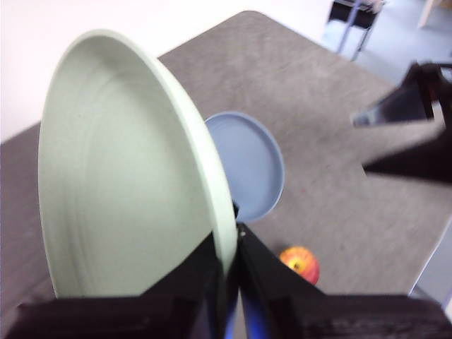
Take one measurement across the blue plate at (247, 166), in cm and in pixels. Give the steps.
True size ≈ 18.1 cm
Opposite edges: (234, 111), (267, 212)
Apparent size = √((267 - 234)² + (212 - 111)²) = 106 px
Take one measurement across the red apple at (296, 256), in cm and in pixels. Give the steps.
True size ≈ 6.3 cm
Opposite edges: (285, 248), (318, 273)
Apparent size = √((318 - 285)² + (273 - 248)²) = 41 px
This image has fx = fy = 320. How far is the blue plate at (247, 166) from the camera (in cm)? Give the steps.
Depth = focal length × true size / apparent size = 320 × 18.1 / 106 = 54.6 cm
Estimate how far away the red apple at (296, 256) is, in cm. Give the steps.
Depth = focal length × true size / apparent size = 320 × 6.3 / 41 = 49.2 cm
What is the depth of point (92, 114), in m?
0.195
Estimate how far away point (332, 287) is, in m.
0.559
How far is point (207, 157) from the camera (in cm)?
10.4
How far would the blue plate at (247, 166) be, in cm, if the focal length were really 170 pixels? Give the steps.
Depth = focal length × true size / apparent size = 170 × 18.1 / 106 = 29.0 cm
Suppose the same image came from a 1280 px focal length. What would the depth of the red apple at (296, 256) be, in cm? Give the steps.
Depth = focal length × true size / apparent size = 1280 × 6.3 / 41 = 196.7 cm
